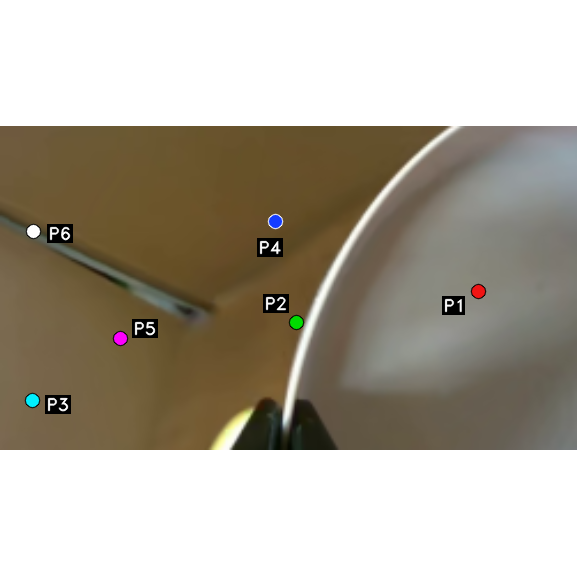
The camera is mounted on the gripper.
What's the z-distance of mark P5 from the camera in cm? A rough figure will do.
83
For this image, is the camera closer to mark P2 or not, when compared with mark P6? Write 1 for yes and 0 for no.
1
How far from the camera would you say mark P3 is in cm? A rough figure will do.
68
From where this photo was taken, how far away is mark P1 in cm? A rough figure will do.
11
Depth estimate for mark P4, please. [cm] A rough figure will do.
68
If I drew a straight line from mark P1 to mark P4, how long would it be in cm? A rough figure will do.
59
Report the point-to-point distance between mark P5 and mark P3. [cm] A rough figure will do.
20
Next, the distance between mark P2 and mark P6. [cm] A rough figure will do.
54
